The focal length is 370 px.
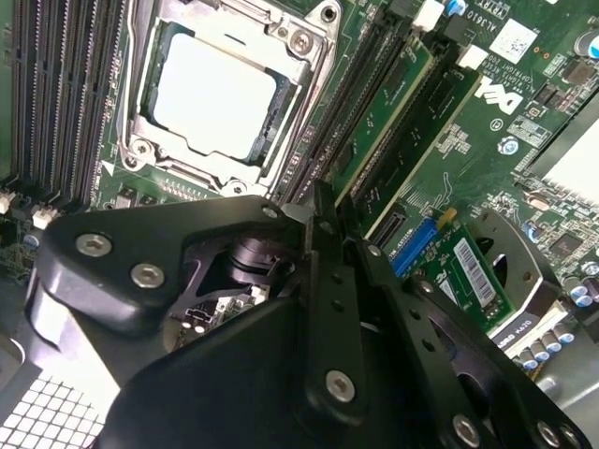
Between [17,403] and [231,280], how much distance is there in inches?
6.14

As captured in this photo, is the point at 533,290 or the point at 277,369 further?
the point at 533,290

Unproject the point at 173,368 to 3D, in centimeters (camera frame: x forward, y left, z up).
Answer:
(6.0, 2.0, -2.4)

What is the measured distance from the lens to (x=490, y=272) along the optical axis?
0.132 metres

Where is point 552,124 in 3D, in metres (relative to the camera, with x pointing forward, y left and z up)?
(0.154, -0.107, 0.041)

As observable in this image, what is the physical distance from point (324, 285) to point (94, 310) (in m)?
0.049

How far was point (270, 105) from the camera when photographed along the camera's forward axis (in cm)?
15.1

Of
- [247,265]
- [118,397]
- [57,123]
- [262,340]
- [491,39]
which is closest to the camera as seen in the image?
[118,397]

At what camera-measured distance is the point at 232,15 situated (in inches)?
5.27

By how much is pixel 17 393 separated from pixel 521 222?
0.265 m

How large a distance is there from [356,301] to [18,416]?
0.625ft

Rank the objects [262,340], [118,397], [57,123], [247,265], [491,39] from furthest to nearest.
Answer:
[57,123] > [491,39] > [247,265] > [262,340] > [118,397]

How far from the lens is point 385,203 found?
147 mm

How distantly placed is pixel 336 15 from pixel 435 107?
50mm

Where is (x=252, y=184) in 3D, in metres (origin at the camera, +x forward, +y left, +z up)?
(0.174, 0.021, 0.018)

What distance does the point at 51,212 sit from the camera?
0.585 feet

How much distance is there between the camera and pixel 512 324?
121 mm

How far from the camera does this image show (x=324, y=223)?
12.6 centimetres

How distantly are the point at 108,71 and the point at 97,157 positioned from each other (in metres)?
0.043

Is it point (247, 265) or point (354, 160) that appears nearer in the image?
point (247, 265)

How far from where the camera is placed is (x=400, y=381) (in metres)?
0.078

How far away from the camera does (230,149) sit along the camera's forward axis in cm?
16.2

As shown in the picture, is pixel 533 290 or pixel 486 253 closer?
pixel 533 290
